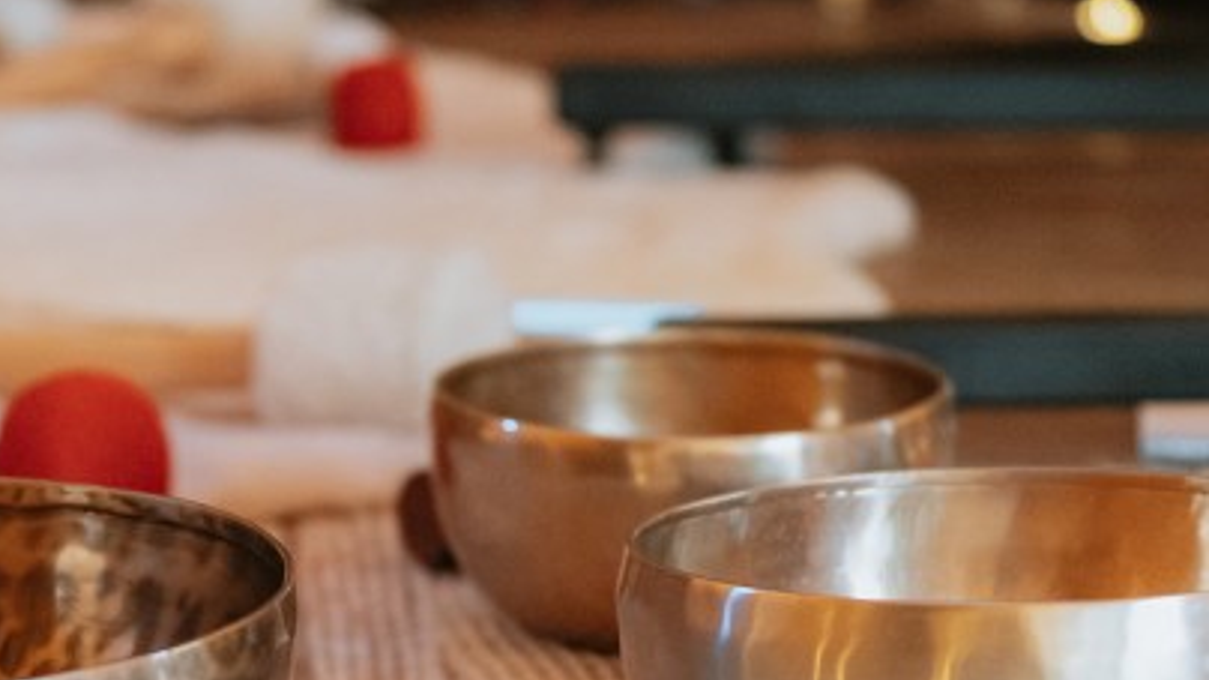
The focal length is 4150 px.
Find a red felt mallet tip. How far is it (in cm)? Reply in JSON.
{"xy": [85, 432], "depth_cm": 132.6}
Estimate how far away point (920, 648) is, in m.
0.994
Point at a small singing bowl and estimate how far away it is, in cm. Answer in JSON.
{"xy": [653, 447], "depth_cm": 121.2}
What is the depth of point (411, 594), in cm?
135.7
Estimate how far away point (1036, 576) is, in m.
1.131
